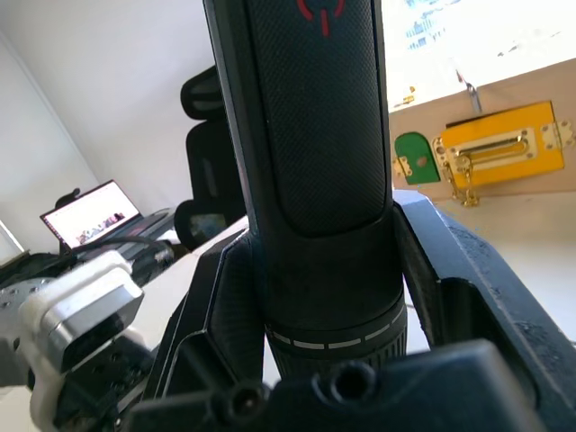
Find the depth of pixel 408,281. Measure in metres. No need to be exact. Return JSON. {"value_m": 0.08}
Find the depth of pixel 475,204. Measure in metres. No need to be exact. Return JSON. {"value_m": 0.41}
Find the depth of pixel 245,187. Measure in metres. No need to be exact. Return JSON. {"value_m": 0.07}
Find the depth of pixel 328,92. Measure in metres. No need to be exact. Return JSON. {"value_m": 0.06}
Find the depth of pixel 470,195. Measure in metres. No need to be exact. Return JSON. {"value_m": 0.41}
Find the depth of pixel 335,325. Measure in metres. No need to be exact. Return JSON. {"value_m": 0.08}
